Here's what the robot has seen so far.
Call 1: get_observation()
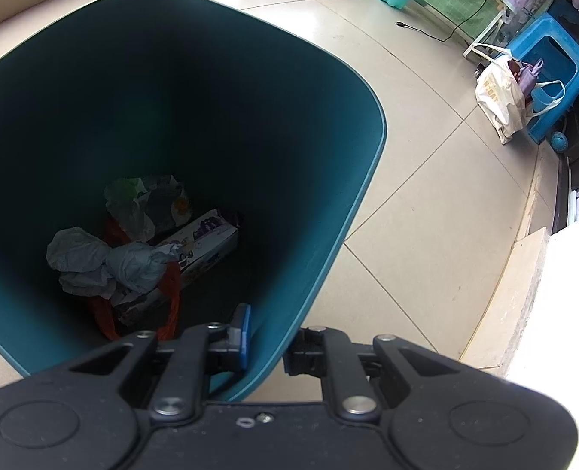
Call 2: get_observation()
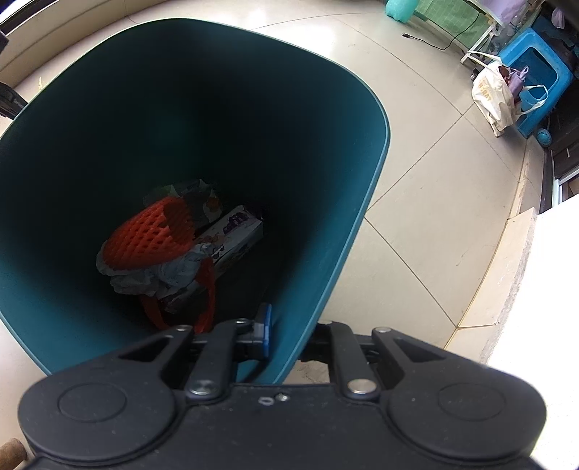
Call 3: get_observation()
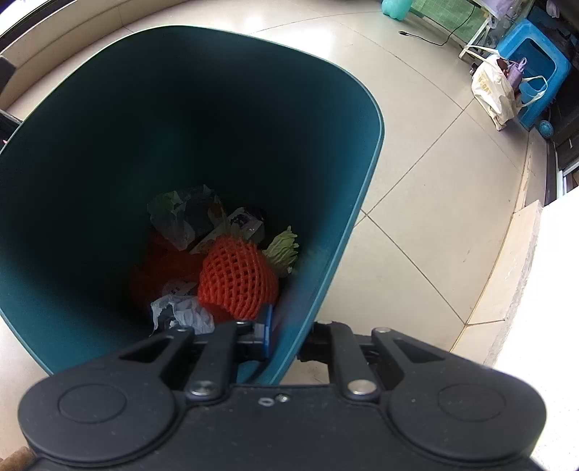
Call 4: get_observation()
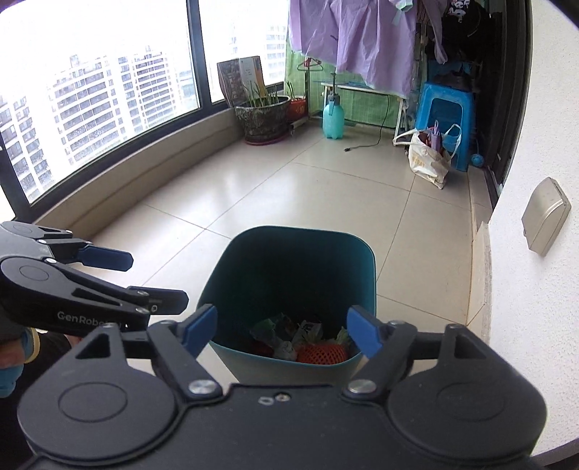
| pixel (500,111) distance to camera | 81.6 cm |
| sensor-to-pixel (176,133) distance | 113.0 cm |
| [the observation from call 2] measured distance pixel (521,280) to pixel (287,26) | 85.4 cm |
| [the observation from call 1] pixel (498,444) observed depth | 4.0 cm |
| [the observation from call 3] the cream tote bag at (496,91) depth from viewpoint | 55.4 cm |
